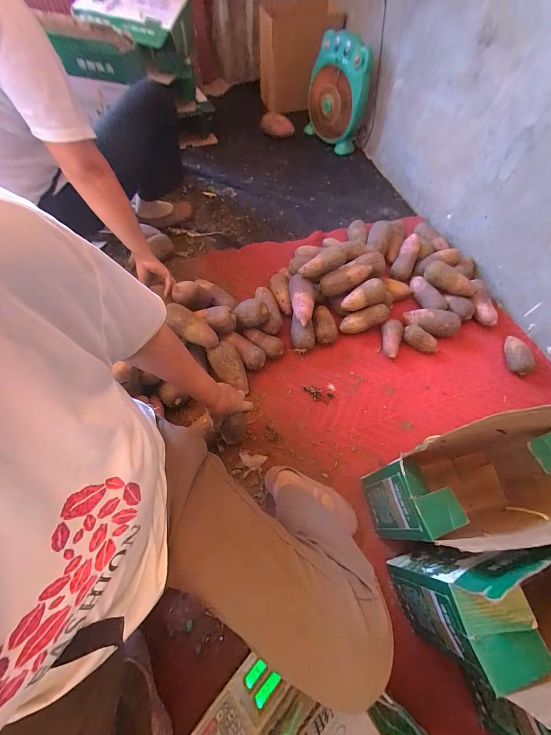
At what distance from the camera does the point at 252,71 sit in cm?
128.7

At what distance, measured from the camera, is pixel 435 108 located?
40.92 inches

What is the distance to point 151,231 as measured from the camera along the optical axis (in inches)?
38.96

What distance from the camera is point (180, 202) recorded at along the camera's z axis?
107.0 centimetres

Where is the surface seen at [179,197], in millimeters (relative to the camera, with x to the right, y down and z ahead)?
(-337, -595, 1070)

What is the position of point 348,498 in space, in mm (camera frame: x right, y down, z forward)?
(182, 325, 761)

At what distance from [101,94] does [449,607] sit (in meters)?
1.379

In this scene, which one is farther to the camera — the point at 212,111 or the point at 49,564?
the point at 212,111

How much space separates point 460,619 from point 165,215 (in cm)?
123.9

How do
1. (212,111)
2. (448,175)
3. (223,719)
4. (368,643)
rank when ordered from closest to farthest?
(368,643) < (223,719) < (448,175) < (212,111)

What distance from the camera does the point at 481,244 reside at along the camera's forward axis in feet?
3.308

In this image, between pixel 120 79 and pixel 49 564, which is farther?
pixel 120 79

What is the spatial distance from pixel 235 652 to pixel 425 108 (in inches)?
64.56

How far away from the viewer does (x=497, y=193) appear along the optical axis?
0.926 m

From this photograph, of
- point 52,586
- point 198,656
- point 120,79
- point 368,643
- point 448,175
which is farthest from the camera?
point 448,175

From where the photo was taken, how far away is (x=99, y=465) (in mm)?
240

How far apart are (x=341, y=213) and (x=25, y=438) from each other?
4.177ft

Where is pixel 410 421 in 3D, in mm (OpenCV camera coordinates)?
(373, 149, 844)

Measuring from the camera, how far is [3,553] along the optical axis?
0.194m

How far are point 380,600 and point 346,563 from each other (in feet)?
0.170

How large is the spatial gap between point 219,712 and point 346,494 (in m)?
0.465

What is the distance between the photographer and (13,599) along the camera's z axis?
0.206m

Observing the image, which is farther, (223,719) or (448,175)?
(448,175)
